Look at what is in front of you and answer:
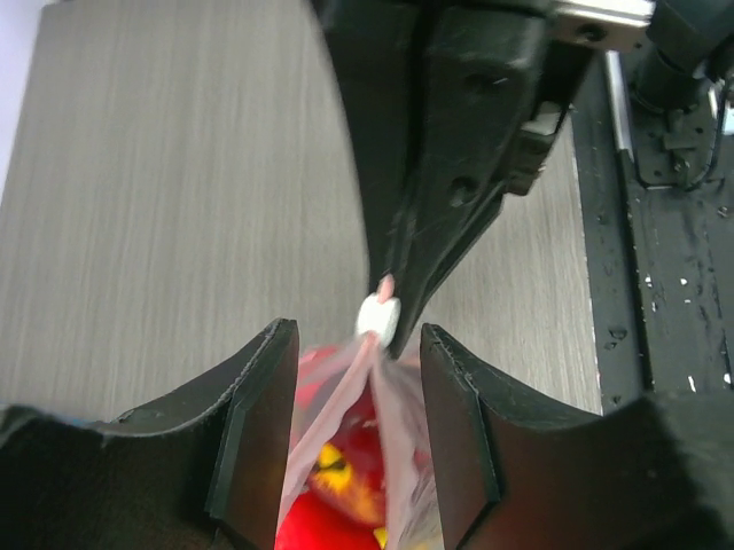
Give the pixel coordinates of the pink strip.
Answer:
[352, 385]

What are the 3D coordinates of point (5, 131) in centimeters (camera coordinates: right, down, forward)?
(-48.4, -19.5, 59.5)

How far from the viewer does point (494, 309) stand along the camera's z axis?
16.73 inches

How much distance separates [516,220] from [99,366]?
472mm

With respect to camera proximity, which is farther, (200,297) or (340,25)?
(200,297)

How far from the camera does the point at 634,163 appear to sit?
16.93 inches

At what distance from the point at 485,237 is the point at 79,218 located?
483mm

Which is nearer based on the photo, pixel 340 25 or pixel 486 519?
pixel 486 519

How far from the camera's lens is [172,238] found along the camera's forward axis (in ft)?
1.686

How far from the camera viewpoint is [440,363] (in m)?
0.112

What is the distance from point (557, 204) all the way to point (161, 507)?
447 mm

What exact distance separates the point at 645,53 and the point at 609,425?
1.731ft

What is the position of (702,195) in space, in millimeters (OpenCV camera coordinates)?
(306, -75, 408)

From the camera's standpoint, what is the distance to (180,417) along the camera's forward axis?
0.072m

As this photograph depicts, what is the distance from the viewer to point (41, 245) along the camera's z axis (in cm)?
55.0

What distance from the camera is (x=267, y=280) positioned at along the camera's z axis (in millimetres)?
478

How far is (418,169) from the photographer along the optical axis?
0.130m

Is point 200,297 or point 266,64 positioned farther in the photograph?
point 266,64

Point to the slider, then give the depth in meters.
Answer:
(379, 316), 0.158 meters
